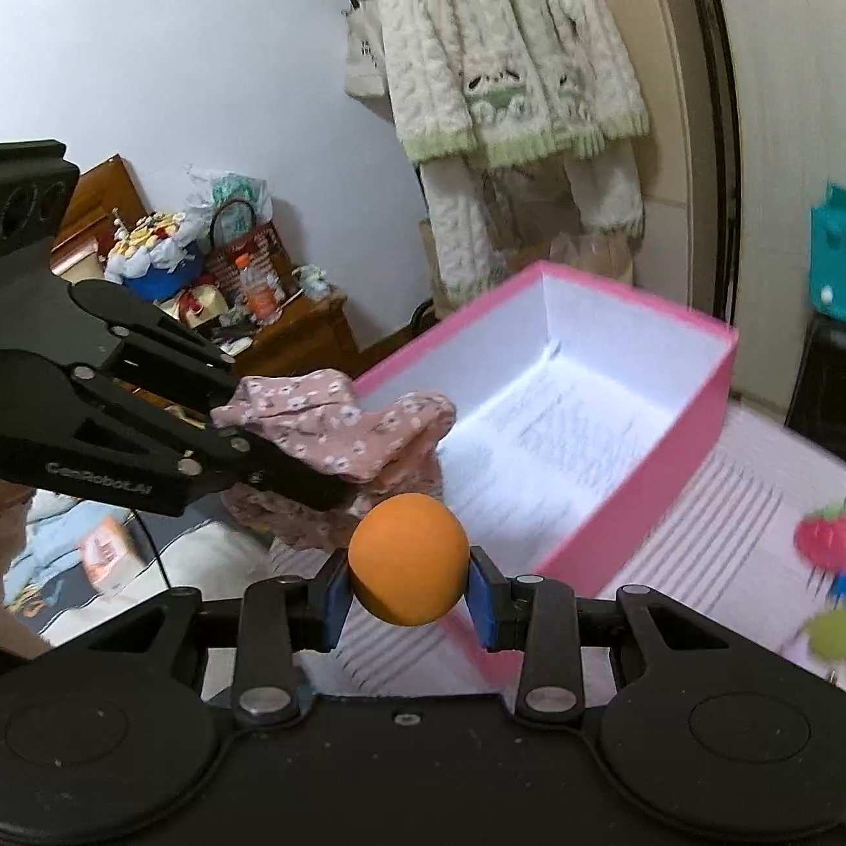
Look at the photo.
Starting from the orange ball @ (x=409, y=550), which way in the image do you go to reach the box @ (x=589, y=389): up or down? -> Up.
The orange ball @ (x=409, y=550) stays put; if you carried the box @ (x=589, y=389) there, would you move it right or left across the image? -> Left.
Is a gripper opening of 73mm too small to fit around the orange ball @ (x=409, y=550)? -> Nope.
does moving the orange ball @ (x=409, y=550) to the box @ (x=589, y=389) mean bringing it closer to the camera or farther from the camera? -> Farther.
